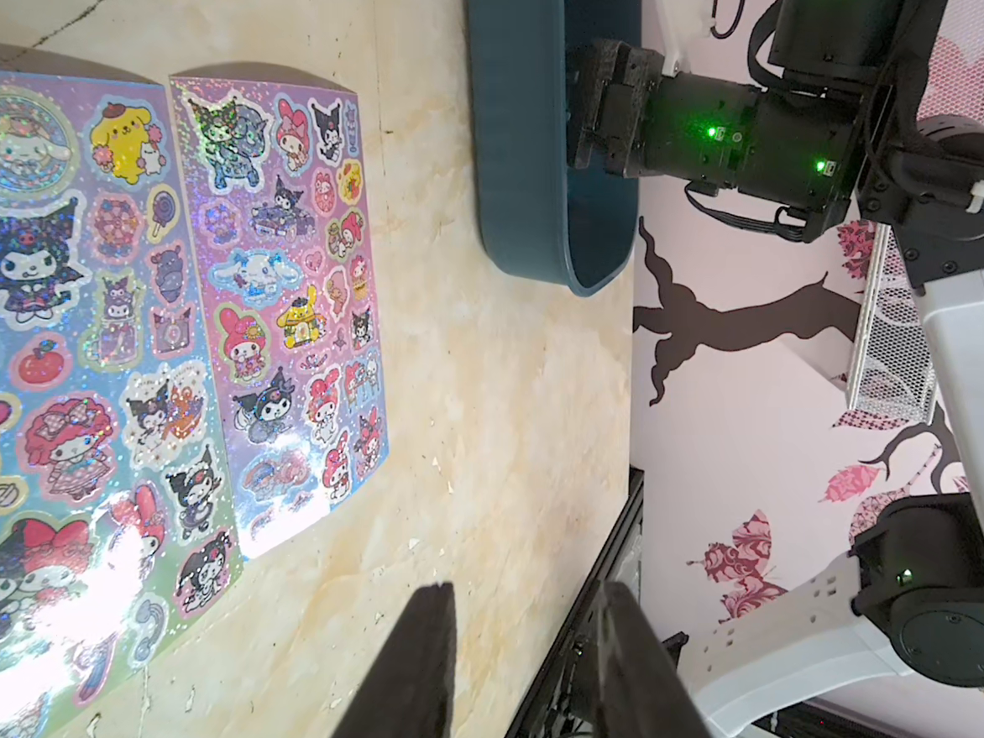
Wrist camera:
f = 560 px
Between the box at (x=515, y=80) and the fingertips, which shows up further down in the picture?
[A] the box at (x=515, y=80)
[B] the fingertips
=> [B]
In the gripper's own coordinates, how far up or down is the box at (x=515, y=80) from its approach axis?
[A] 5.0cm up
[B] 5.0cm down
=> [A]
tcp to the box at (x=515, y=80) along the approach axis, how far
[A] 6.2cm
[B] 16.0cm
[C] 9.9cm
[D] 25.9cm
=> [D]
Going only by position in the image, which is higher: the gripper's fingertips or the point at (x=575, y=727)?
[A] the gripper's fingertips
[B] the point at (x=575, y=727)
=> [A]
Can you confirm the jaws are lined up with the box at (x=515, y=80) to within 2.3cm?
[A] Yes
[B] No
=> [B]
